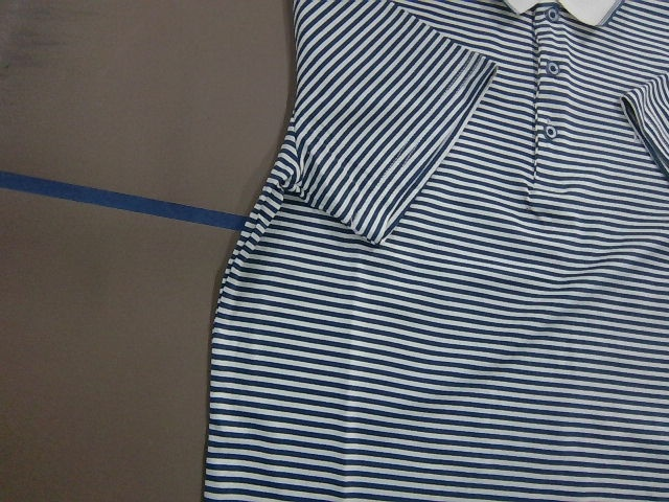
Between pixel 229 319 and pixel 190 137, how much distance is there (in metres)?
0.12

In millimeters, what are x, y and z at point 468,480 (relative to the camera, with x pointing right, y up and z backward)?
(85, -143, -307)

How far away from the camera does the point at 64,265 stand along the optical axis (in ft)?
0.94

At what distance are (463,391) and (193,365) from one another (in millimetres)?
172

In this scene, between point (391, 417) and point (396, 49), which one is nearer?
point (391, 417)

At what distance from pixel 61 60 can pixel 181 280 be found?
16.0cm

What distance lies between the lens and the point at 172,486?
275mm

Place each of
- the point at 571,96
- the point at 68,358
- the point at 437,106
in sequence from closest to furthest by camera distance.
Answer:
1. the point at 68,358
2. the point at 437,106
3. the point at 571,96

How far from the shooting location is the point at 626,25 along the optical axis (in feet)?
1.33

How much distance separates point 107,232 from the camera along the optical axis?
0.963ft

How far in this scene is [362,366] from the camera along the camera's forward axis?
1.009 ft

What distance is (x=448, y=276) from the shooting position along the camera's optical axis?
328 millimetres

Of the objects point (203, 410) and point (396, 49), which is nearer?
point (203, 410)

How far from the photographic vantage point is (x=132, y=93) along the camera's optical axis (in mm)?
311

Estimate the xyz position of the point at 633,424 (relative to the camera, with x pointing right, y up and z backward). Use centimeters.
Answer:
(20.6, -11.8, -33.4)

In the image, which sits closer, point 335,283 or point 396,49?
point 335,283

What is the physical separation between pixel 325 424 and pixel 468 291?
0.421ft

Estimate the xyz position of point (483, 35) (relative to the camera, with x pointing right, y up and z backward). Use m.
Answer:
(0.114, 0.169, -0.374)

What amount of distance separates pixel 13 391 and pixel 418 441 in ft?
0.78

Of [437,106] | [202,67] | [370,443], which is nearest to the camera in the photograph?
[370,443]

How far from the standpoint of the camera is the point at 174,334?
0.953 ft

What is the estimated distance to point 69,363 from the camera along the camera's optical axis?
276 mm

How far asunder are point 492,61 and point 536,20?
64 mm
